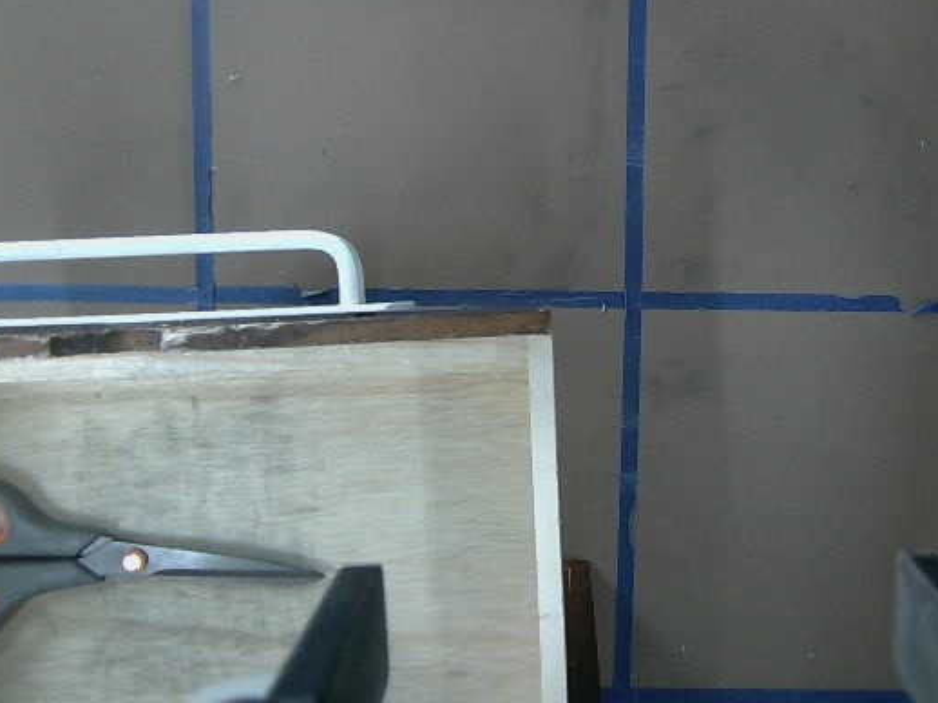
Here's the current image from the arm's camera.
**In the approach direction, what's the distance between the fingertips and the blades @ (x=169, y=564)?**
7.4 inches

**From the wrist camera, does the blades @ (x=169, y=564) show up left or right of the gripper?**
left

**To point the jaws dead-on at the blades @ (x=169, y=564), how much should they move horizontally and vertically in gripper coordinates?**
left 7.3 inches / down 3.5 inches

